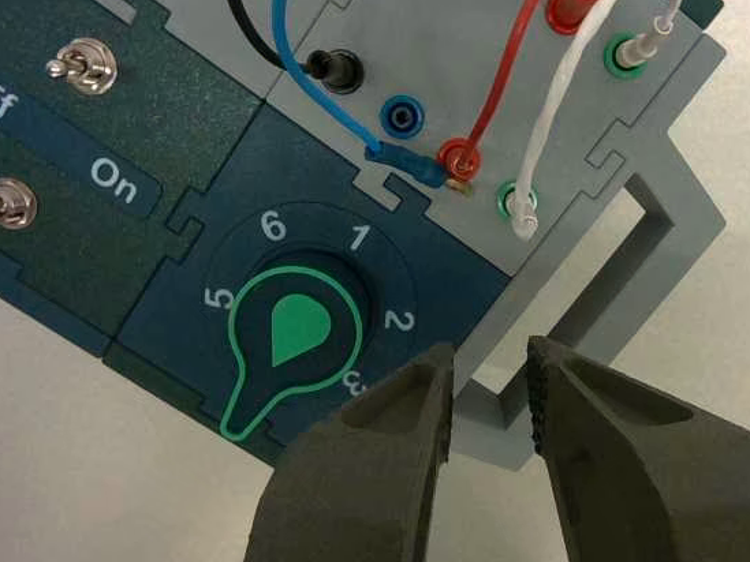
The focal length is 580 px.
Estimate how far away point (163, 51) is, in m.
0.180
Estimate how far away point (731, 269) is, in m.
0.289
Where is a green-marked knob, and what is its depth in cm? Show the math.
Position in the image: (295, 329)
Endpoints: (241, 288), (304, 393)
Size in the image = √((304 − 241)² + (393 − 288)²) = 122 px
Real size ≈ 3.9 cm
Distance from the camera = focal length × real size ÷ size in the image = 580 × 3.9 ÷ 122 = 18.5 cm
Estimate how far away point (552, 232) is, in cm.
19.4
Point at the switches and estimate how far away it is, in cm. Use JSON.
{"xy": [89, 64], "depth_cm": 17.7}
